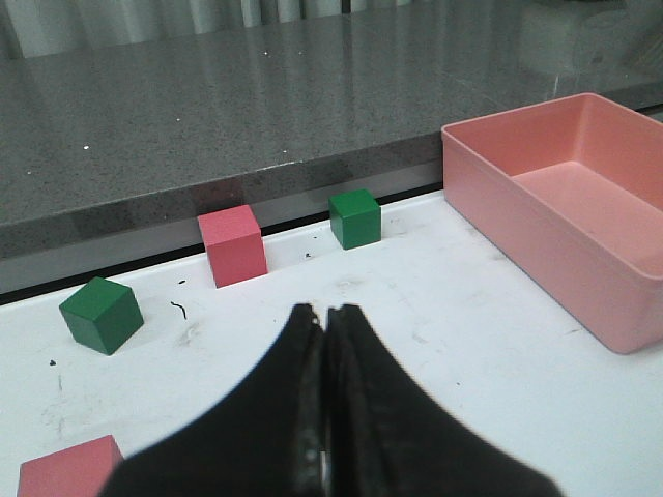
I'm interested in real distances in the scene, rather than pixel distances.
Q: Please estimate how far point (409, 145) lies from point (589, 460). Reply in plain English.
A: About 38.5 centimeters apart.
Q: Please estimate how far point (110, 326) lies from point (57, 16). Reply in plain English.
A: About 79.6 centimeters apart.
Q: Please estimate how far point (480, 343) lies from point (532, 107). Reply in plain English.
A: About 34.0 centimeters apart.
Q: How far does point (57, 16) lie from the point of view of this shot? Reply in plain English.
A: Around 100.3 centimeters.
